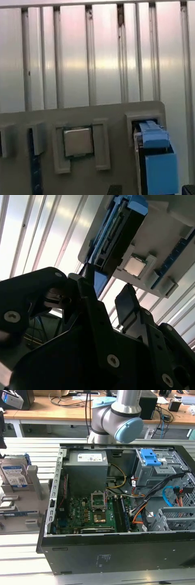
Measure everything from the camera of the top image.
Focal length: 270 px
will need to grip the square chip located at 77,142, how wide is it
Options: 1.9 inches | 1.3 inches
1.3 inches

